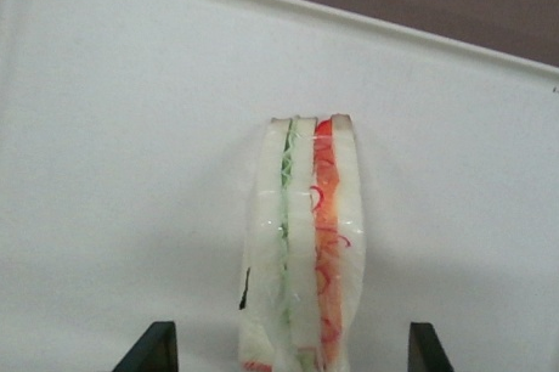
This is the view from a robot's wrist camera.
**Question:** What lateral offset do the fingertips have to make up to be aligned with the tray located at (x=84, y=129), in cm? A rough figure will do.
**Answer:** Left 12 cm

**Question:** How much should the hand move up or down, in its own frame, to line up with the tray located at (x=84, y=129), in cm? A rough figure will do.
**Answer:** Up 7 cm

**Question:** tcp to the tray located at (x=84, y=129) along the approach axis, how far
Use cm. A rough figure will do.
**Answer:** 11 cm

